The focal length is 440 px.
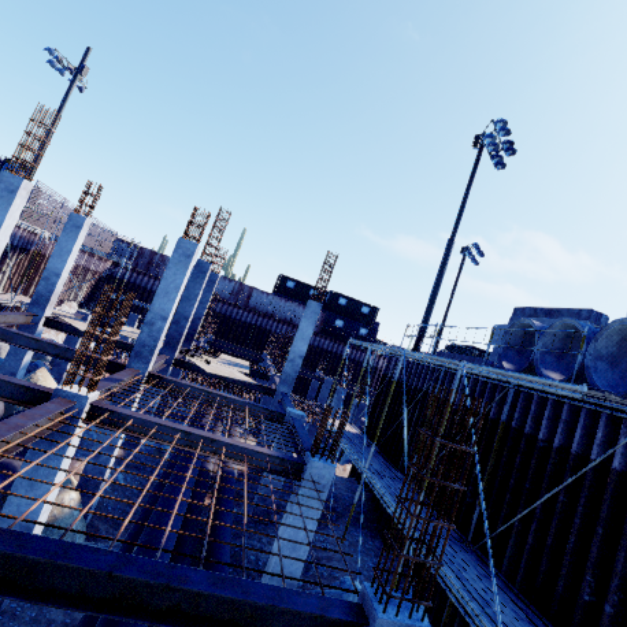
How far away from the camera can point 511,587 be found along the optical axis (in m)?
8.38

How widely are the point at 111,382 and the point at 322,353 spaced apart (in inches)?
1336

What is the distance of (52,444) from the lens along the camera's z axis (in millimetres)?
8724

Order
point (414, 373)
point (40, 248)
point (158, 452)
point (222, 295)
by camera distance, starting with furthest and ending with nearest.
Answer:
point (222, 295)
point (40, 248)
point (158, 452)
point (414, 373)

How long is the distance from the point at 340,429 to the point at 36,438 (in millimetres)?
5478

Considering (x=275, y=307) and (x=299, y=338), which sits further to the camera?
(x=275, y=307)

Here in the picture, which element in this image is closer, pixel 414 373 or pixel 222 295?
pixel 414 373

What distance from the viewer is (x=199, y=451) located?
8692 mm

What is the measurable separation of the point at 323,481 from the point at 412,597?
4.65 meters

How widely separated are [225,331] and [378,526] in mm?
30241

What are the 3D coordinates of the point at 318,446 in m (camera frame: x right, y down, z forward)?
(0.17, 2.95, 9.90)

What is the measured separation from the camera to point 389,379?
63.6 feet

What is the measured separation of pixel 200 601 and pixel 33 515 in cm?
582

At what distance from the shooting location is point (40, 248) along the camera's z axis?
94.5 feet

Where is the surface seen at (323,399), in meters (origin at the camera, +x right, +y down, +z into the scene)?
(1.02, 6.67, 34.70)

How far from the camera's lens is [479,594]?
25.5 feet

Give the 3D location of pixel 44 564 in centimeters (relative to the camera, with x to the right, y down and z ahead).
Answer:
(-234, 222, 428)

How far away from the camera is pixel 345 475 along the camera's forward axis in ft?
67.2

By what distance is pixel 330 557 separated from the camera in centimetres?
1281

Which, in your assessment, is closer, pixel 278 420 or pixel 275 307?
pixel 278 420

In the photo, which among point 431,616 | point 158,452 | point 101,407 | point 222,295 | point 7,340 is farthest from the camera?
point 222,295

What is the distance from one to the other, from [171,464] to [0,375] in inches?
286

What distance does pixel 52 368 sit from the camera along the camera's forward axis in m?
22.8
